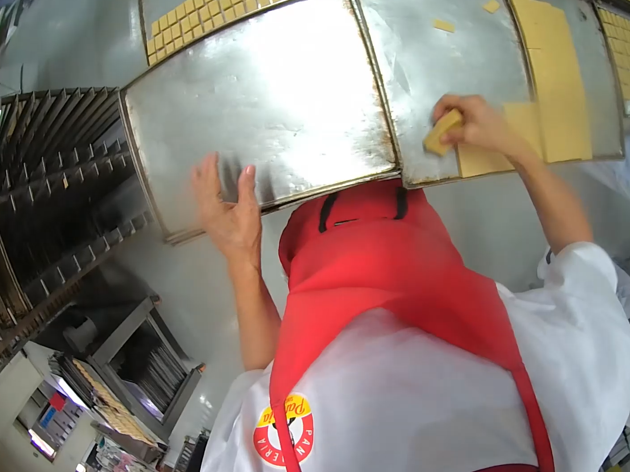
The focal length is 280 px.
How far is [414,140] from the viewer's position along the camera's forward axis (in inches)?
18.00

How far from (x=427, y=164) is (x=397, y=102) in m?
0.128

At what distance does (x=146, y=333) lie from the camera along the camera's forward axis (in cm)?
156.9

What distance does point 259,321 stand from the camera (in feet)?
1.194

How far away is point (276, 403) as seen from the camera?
8.30 inches

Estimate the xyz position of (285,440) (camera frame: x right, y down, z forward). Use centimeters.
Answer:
(-2.8, 16.5, 17.6)

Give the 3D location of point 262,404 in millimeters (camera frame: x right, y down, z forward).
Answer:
(-54, 158, 221)

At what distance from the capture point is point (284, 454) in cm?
16.6

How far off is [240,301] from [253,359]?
3.75 inches

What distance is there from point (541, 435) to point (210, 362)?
92.34 inches

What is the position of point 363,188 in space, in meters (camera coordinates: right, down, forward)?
(0.111, -0.111, 0.623)

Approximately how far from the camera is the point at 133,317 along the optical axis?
5.087 ft

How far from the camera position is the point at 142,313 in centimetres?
161.7

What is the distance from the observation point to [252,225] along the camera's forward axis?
1.109ft

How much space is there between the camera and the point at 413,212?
22.83 inches
